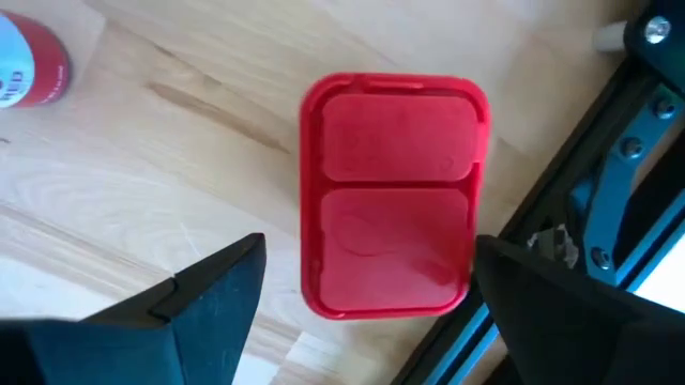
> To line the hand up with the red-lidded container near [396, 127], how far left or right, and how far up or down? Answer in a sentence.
The move is 0.3 cm to the right and 4.0 cm up.
